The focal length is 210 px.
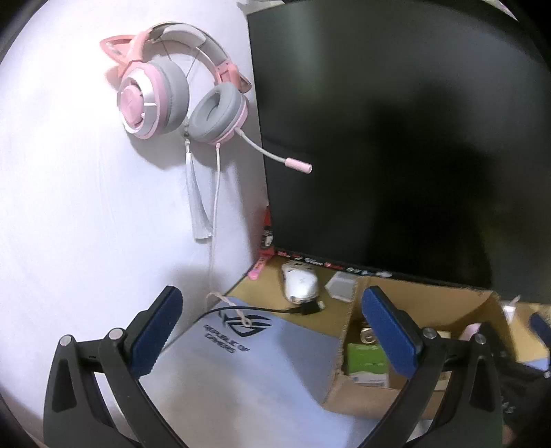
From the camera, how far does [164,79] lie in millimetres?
151

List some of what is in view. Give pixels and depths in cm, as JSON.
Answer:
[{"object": "pink cat-ear headset", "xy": [179, 93], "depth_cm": 16.9}]

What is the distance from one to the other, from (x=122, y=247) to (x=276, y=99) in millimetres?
269

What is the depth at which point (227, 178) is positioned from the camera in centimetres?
38.7

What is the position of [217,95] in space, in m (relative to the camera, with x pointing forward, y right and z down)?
(0.253, -0.078, -0.185)

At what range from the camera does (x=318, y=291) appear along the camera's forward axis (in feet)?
1.19

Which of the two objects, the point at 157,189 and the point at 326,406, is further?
the point at 157,189

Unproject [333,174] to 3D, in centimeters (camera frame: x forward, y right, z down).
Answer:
(23.2, 7.0, -5.9)

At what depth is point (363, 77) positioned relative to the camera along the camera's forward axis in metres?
0.16

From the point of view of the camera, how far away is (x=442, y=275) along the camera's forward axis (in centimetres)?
21.4

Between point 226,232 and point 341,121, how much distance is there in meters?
0.29

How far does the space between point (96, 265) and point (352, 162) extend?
1.089 feet

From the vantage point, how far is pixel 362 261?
0.27 meters

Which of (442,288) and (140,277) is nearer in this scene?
(442,288)

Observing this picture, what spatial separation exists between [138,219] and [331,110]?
27.4 cm

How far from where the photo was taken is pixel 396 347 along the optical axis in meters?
0.06

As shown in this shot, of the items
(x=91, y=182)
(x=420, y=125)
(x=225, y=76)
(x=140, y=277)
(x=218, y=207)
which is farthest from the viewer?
(x=218, y=207)

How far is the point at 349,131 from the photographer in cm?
19.7
